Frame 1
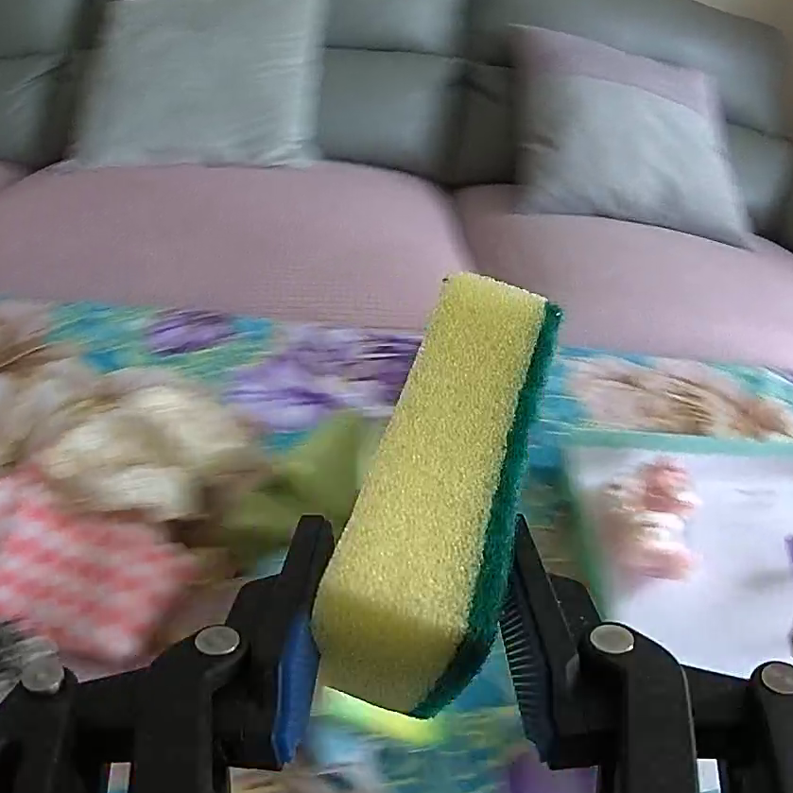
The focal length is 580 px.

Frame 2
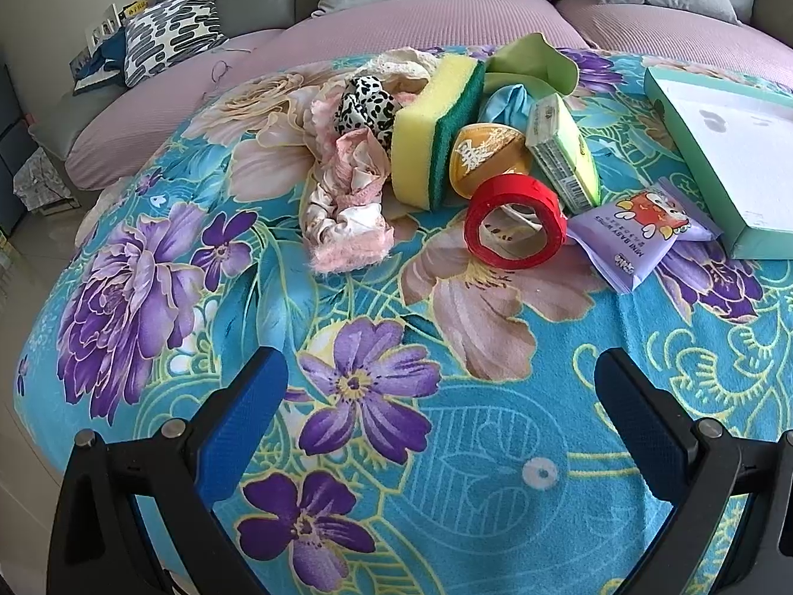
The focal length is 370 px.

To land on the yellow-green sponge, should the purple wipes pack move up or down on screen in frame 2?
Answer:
up
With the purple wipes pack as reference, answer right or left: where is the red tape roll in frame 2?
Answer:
left
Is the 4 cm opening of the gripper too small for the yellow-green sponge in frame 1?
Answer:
nope
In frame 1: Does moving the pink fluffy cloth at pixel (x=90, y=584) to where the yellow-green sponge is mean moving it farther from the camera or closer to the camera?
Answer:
closer
